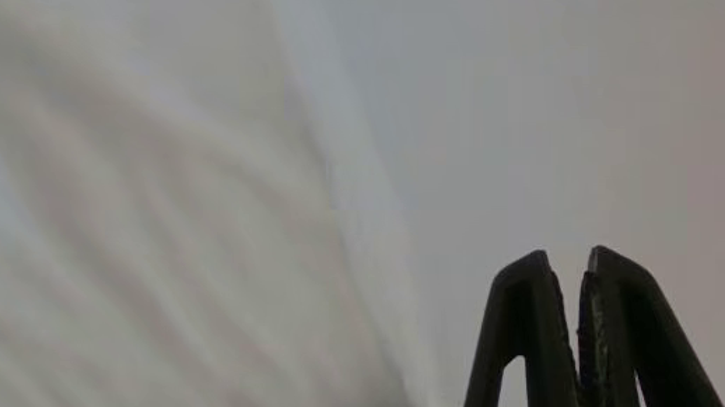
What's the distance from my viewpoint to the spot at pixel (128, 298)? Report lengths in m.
Approximately 0.368 m.
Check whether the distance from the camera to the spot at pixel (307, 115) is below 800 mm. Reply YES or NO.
YES.
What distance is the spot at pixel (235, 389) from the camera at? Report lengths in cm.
Approximately 38.4 cm.
